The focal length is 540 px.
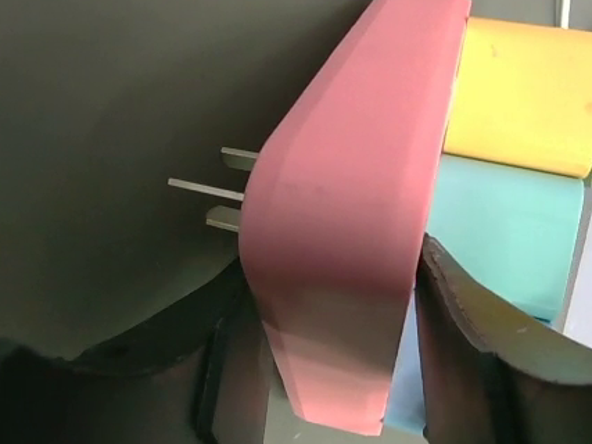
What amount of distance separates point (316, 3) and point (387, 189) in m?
0.090

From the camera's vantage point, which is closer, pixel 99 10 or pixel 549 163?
pixel 99 10

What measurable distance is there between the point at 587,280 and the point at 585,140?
78.0 centimetres

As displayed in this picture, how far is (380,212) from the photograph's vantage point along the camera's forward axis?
0.096 metres

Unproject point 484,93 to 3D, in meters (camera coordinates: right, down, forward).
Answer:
(0.054, -0.037, 0.150)

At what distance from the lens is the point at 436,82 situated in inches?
4.82

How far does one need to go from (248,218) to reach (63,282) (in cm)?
4.6

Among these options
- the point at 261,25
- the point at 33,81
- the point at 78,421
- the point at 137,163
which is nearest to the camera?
the point at 78,421

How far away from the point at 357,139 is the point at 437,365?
0.047 metres

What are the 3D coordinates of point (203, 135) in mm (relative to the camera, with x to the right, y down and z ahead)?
(-24, -22, 139)

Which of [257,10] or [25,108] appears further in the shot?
[257,10]

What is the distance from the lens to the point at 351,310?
107 mm

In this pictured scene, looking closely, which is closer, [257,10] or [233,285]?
[233,285]

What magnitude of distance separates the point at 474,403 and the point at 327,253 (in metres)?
0.036

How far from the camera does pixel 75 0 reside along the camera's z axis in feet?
0.346

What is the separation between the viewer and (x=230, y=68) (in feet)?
0.464

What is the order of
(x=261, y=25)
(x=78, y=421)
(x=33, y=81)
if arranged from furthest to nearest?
(x=261, y=25)
(x=33, y=81)
(x=78, y=421)

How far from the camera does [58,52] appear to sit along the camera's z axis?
0.106 metres

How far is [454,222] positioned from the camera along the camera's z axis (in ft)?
0.475

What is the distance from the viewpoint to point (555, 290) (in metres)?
0.141

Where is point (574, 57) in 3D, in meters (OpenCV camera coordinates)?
(0.080, -0.047, 0.146)

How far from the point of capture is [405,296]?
10.1cm
